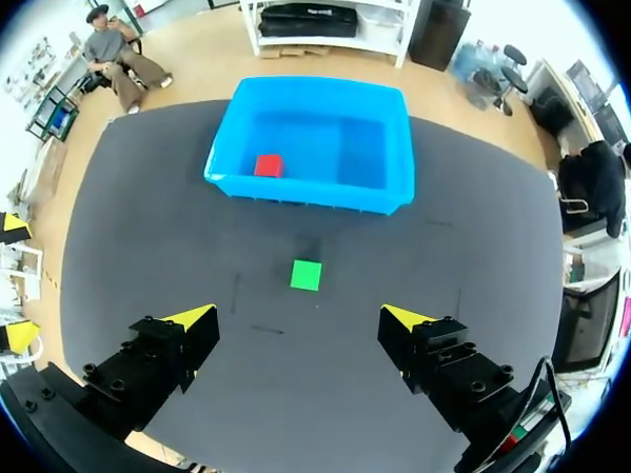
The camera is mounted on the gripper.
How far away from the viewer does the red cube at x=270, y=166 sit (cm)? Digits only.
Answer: 26.0
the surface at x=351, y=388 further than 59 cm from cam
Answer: no
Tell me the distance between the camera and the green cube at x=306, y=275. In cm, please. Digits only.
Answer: 23.9
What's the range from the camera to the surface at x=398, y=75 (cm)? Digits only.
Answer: 122.7
